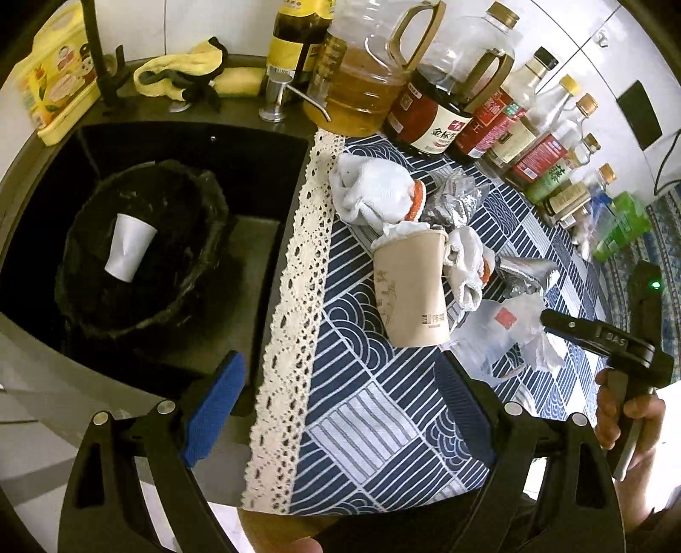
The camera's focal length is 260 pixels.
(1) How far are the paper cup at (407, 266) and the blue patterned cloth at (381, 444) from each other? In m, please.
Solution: 0.154
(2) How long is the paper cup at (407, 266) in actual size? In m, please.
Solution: 0.087
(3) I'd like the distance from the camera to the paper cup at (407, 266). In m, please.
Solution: 0.199
